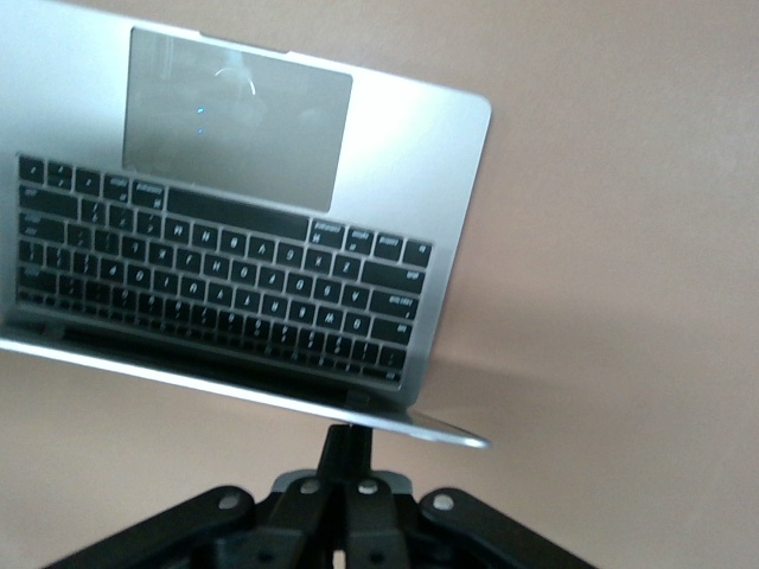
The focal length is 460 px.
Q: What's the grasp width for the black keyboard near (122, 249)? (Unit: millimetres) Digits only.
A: 102
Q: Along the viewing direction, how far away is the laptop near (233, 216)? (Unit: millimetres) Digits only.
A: 293
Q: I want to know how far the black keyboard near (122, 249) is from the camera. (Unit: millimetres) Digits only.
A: 302
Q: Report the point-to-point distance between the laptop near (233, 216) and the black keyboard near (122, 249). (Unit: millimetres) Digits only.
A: 80
